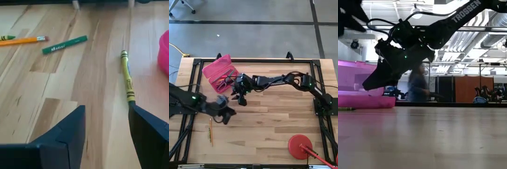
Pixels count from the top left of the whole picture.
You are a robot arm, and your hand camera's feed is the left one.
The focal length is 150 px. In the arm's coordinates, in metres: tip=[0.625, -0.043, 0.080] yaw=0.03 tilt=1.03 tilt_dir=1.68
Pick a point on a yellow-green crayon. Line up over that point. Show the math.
Yellow-green crayon: pixel (127, 82)
Where the gripper would land: (109, 140)
Offset right in the image ≈ 0.027 m
Offset up in the image ≈ 0.068 m
Image right, in the arm's axes = (cos(yaw), sin(yaw)) = (cos(0.03), sin(0.03)) = (1.000, 0.030)
Image up, in the arm's axes = (-sin(yaw), cos(yaw)) = (-0.030, 1.000)
Move = offset right × image right + offset up × image up = 0.027 × (1.000, 0.030) + 0.068 × (-0.030, 1.000) = (0.025, 0.069) m
Goal = tip + move = (0.625, -0.043) + (0.025, 0.069) = (0.650, 0.026) m
Length of the move = √(0.025² + 0.069²) = 0.073 m
Lined up already (within 0.02 m)? 0.073 ≥ 0.02, so no
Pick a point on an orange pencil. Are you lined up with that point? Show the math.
Orange pencil: pixel (0, 43)
Where the gripper would land: (109, 140)
Offset right in the image ≈ -0.182 m
Offset up in the image ≈ 0.175 m
Image right, in the arm's axes = (cos(yaw), sin(yaw)) = (cos(0.03), sin(0.03)) = (1.000, 0.030)
Image up, in the arm's axes = (-sin(yaw), cos(yaw)) = (-0.030, 1.000)
Move = offset right × image right + offset up × image up = -0.182 × (1.000, 0.030) + 0.175 × (-0.030, 1.000) = (-0.187, 0.170) m
Goal = tip + move = (0.625, -0.043) + (-0.187, 0.170) = (0.438, 0.127) m
Length of the move = √((-0.187)² + 0.170²) = 0.253 m
Lined up (within 0.02 m)? 0.253 ≥ 0.02, so no
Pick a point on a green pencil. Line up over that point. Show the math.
Green pencil: pixel (65, 45)
Where the gripper would land: (109, 140)
Offset right in the image ≈ -0.060 m
Offset up in the image ≈ 0.149 m
Image right, in the arm's axes = (cos(yaw), sin(yaw)) = (cos(0.03), sin(0.03)) = (1.000, 0.030)
Image up, in the arm's axes = (-sin(yaw), cos(yaw)) = (-0.030, 1.000)
Move = offset right × image right + offset up × image up = -0.060 × (1.000, 0.030) + 0.149 × (-0.030, 1.000) = (-0.064, 0.147) m
Goal = tip + move = (0.625, -0.043) + (-0.064, 0.147) = (0.561, 0.104) m
Length of the move = √((-0.064)² + 0.147²) = 0.160 m
Lined up already (within 0.02 m)? 0.160 ≥ 0.02, so no
